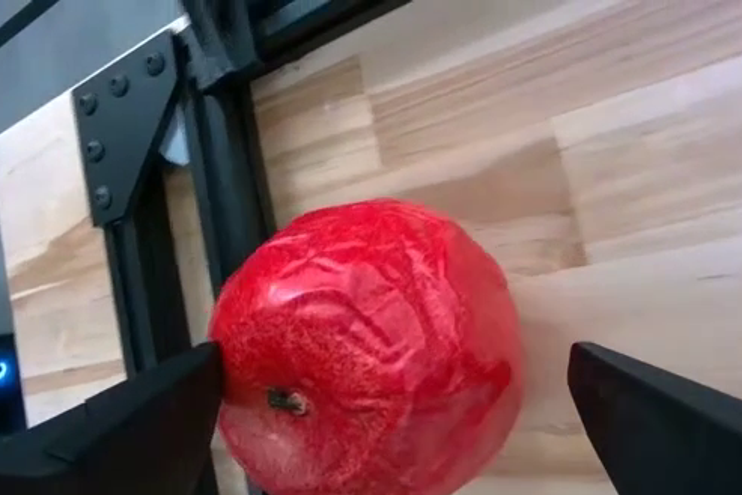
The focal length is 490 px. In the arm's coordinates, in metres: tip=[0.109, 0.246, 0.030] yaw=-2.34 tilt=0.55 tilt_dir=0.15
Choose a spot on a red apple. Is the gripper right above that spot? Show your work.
Red apple: at (367, 352)
Where the gripper would land: (401, 360)
Offset right in the image ≈ 0.000 m
Offset up in the image ≈ 0.004 m
Image right, in the arm's axes = (cos(yaw), sin(yaw)) = (cos(-2.34), sin(-2.34)) = (-0.696, -0.718)
Image up, in the arm's axes = (-sin(yaw), cos(yaw)) = (0.718, -0.696)
Move = offset right × image right + offset up × image up = 0.000 × (-0.696, -0.718) + 0.004 × (0.718, -0.696) = (0.003, -0.003) m
Goal = tip + move = (0.109, 0.246) + (0.003, -0.003) = (0.112, 0.243) m
Distance to move = √(0.003² + (-0.003)²) = 0.004 m
Lined up (within 0.02 m)? 0.004 < 0.02, so yes
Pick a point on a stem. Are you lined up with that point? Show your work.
Stem: at (273, 400)
Where the gripper would land: (401, 360)
Offset right in the image ≈ -0.022 m
Offset up in the image ≈ -0.007 m
Image right, in the arm's axes = (cos(yaw), sin(yaw)) = (cos(-2.34), sin(-2.34)) = (-0.696, -0.718)
Image up, in the arm's axes = (-sin(yaw), cos(yaw)) = (0.718, -0.696)
Move = offset right × image right + offset up × image up = -0.022 × (-0.696, -0.718) + (-0.007) × (0.718, -0.696) = (0.010, 0.021) m
Goal = tip + move = (0.109, 0.246) + (0.010, 0.021) = (0.119, 0.267) m
Distance to move = √(0.010² + 0.021²) = 0.023 m
Lined up (within 0.02 m)? 0.023 ≥ 0.02, so no
